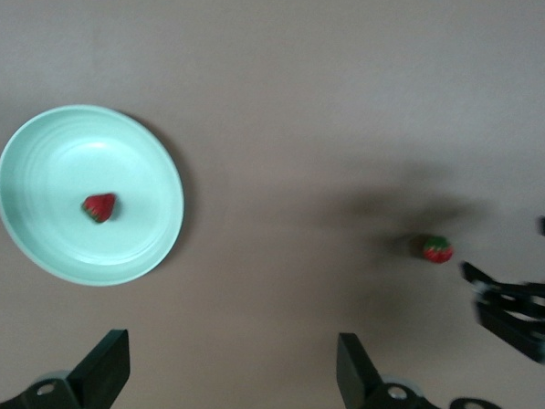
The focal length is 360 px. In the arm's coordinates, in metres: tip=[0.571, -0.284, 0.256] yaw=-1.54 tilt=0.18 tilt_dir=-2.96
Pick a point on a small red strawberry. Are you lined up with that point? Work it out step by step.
Small red strawberry: pixel (98, 205)
Going straight down, the gripper lands at: (240, 213)
Gap right in the picture ≈ -0.151 m
Gap up in the picture ≈ 0.021 m
Picture right, in the arm's axes = (cos(yaw), sin(yaw)) = (cos(-1.54), sin(-1.54)) = (0.031, -1.000)
Picture up, in the arm's axes = (-sin(yaw), cos(yaw)) = (1.000, 0.031)
Move = gap right × picture right + gap up × picture up = -0.151 × (0.031, -1.000) + 0.021 × (1.000, 0.031) = (0.016, 0.152) m
Goal = tip + move = (0.571, -0.284) + (0.016, 0.152) = (0.587, -0.132) m
Distance to move = √(0.016² + 0.152²) = 0.153 m
Lined up (within 0.02 m)? 0.153 ≥ 0.02, so no
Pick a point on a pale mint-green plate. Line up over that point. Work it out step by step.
Pale mint-green plate: pixel (73, 152)
Going straight down, the gripper lands at: (240, 213)
Gap right in the picture ≈ -0.182 m
Gap up in the picture ≈ 0.076 m
Picture right, in the arm's axes = (cos(yaw), sin(yaw)) = (cos(-1.54), sin(-1.54)) = (0.031, -1.000)
Picture up, in the arm's axes = (-sin(yaw), cos(yaw)) = (1.000, 0.031)
Move = gap right × picture right + gap up × picture up = -0.182 × (0.031, -1.000) + 0.076 × (1.000, 0.031) = (0.070, 0.184) m
Goal = tip + move = (0.571, -0.284) + (0.070, 0.184) = (0.641, -0.100) m
Distance to move = √(0.070² + 0.184²) = 0.197 m
Already lined up (within 0.02 m)? 0.197 ≥ 0.02, so no
